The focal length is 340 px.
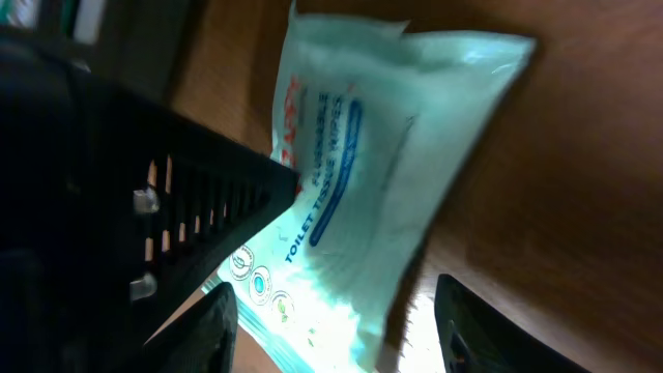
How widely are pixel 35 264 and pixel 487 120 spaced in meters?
0.111

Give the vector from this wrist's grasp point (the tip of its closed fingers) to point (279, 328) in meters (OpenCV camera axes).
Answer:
(-0.021, 0.027, 0.050)

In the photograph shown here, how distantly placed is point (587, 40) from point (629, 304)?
69mm

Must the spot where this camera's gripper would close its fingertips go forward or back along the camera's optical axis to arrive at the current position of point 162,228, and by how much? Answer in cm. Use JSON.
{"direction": "back", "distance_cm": 1.8}

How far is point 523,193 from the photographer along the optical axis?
97 mm

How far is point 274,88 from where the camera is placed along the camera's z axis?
15.1 centimetres

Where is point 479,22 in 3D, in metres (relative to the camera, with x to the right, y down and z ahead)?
(0.047, -0.050, 0.103)

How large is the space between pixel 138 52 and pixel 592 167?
20.8 cm

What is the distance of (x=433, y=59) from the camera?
0.347ft

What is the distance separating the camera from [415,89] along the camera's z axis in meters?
0.108

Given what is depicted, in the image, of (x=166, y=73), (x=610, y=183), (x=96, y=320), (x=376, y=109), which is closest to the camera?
(x=96, y=320)

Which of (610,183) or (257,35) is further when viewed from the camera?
(257,35)

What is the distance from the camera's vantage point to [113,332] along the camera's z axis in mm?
68

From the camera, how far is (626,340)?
85 millimetres

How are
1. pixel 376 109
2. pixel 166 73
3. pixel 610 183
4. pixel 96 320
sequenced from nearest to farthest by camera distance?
pixel 96 320 → pixel 610 183 → pixel 376 109 → pixel 166 73

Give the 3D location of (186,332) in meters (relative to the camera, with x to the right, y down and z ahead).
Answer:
(-0.028, 0.029, 0.067)

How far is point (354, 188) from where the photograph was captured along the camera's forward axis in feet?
0.395

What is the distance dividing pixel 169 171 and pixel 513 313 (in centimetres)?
10.2

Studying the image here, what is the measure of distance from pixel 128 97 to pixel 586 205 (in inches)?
4.38

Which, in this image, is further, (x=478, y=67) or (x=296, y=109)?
(x=296, y=109)

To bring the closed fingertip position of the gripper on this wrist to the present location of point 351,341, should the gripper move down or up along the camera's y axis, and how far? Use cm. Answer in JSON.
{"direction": "down", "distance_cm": 2.5}

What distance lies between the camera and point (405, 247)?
0.117 m

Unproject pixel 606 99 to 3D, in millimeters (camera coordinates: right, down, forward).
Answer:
(72, -22, 86)

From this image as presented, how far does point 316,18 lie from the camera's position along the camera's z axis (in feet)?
0.407

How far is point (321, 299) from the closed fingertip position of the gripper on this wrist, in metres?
0.040

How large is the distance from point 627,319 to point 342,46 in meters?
0.114

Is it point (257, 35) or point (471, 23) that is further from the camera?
point (257, 35)
